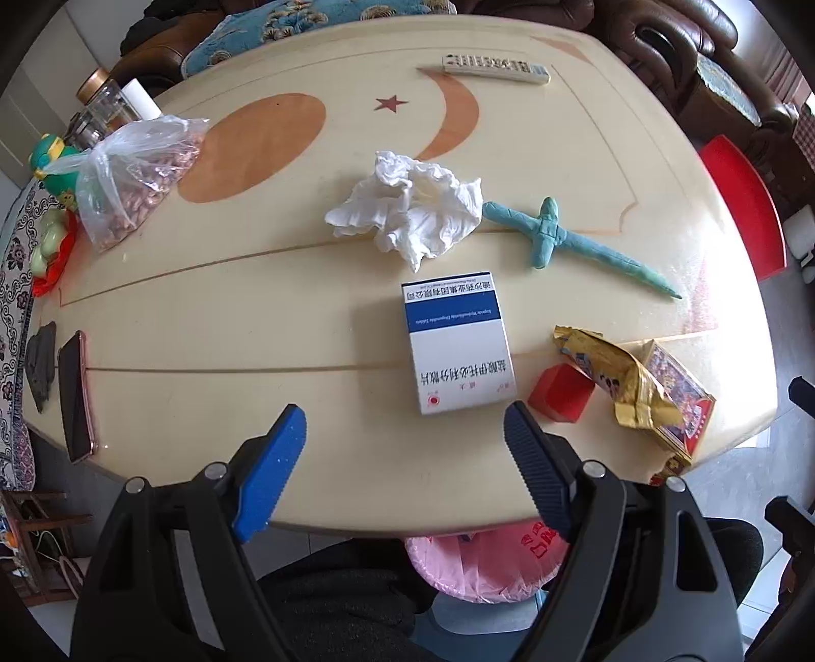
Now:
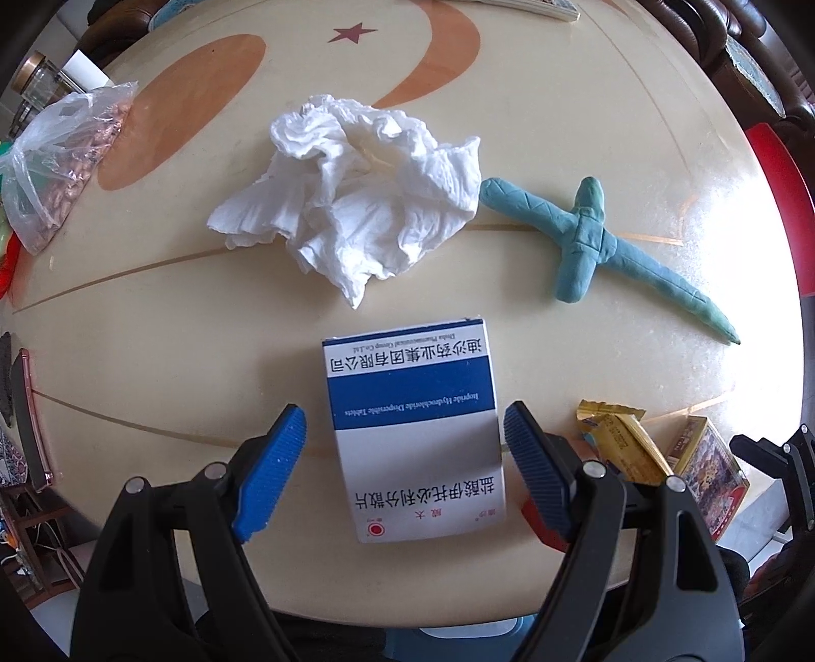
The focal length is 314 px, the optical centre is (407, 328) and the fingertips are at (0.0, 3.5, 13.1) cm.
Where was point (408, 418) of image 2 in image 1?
[452, 323]
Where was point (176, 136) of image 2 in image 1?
[262, 167]
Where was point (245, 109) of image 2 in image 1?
[321, 153]
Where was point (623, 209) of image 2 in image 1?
[574, 215]
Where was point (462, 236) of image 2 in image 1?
[473, 236]
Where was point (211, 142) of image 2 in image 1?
[298, 174]
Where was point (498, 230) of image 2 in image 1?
[494, 232]
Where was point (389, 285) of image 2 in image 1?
[433, 262]
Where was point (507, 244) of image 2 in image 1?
[500, 239]
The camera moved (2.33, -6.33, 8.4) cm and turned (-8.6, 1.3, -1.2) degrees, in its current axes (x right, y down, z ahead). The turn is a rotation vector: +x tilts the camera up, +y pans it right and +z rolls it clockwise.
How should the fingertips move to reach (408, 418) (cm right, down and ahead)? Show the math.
Same point in image 1: (452, 323)
Lens distortion: small
With the camera's turn undone = (452, 323) rotated by (8.6, -1.3, 1.2) degrees = (446, 276)
Disparity in y = 276 − 418 = -142 px
Pixels from centre = 276 − 328 = -52 px
Depth = (focal length × move down − pixels from centre × move ahead) / disparity = (314 × (-6.33) − (-52) × 8.4) / (-142) = (-1987.62 − (-436.8)) / (-142) = -1550.82 / (-142) = 10.9 cm
Right of the camera = (x − centre x) × depth / focal length = (408 − 407) × 10.9 / 314 = 0.0 cm
Down from the camera = (y − centre y) × depth / focal length = (418 − 328) × 10.9 / 314 = 3.1 cm
From the fingertips = (right, down, depth) − fingertips = (0.0, 3.1, 10.9) − (0.0, 3.5, 13.1) = (0.0, -0.4, -2.2) cm
Between the fingers? yes
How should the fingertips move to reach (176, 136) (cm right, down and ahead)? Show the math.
Same point in image 1: (262, 167)
Lens distortion: too large to triangulate
Depth by eye ≈ 15.6 cm
Right of the camera ≈ -17.7 cm
Down from the camera ≈ -14.7 cm
From the fingertips = (right, down, depth) − fingertips = (-17.7, -14.7, 15.6) − (0.0, 3.5, 13.1) = (-17.7, -18.2, 2.5) cm
Between the fingers? no
